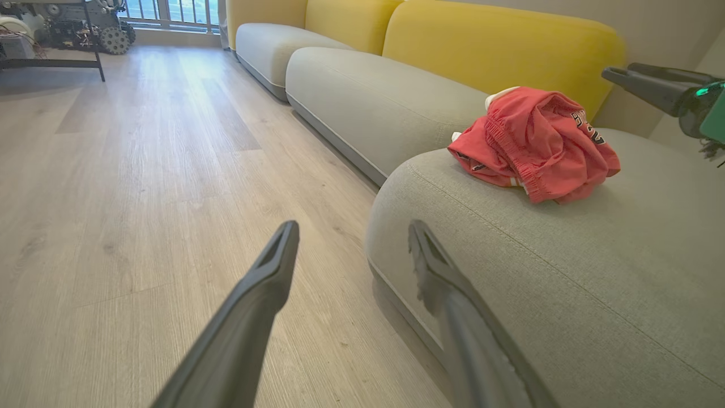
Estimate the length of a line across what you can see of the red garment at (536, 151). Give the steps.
Actual span ≈ 15.3 cm
Edge pixels: (495, 184), (584, 113)
Span in pixels = √((584 - 495)² + (184 - 113)²) = 114 px
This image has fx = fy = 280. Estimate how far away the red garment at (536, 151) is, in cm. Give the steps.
Distance = focal length × actual span / span in pixels = 280 × 15.3 / 114 = 37.6 cm
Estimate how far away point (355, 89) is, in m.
1.002
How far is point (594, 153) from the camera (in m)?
0.353
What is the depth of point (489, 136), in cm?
40.2
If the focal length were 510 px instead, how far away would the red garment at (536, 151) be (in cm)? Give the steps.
Distance = focal length × actual span / span in pixels = 510 × 15.3 / 114 = 68.4 cm
